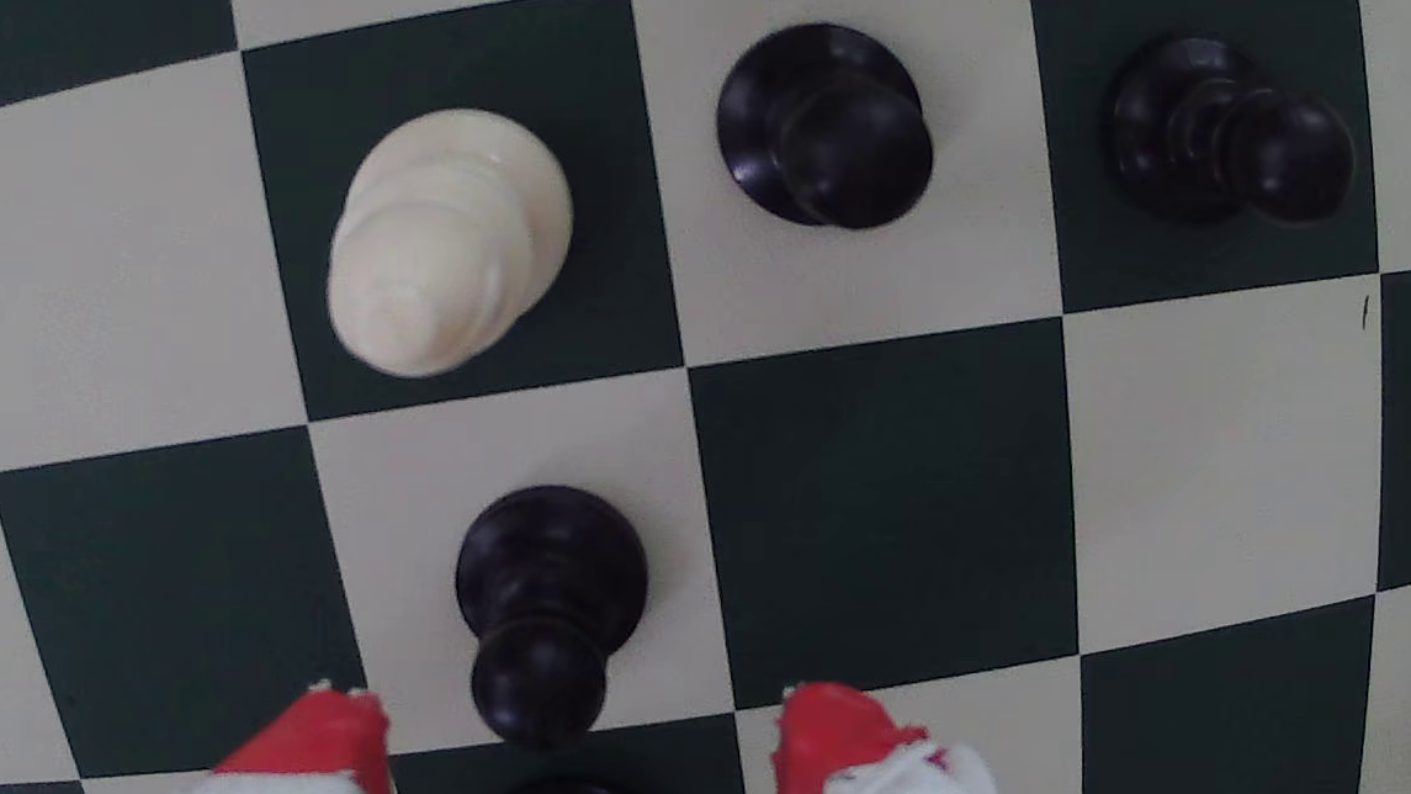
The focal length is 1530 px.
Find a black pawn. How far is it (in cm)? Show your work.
Position in the image: (548, 566)
Endpoints: (463, 617), (640, 617)
Span in pixels = 640 − 463 = 177 px
Actual span ≈ 1.7 cm
Depth = focal length × actual span / span in pixels = 1530 × 1.7 / 177 = 14.7 cm
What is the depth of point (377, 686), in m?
0.15
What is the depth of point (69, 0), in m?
0.13
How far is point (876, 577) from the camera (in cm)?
15.2
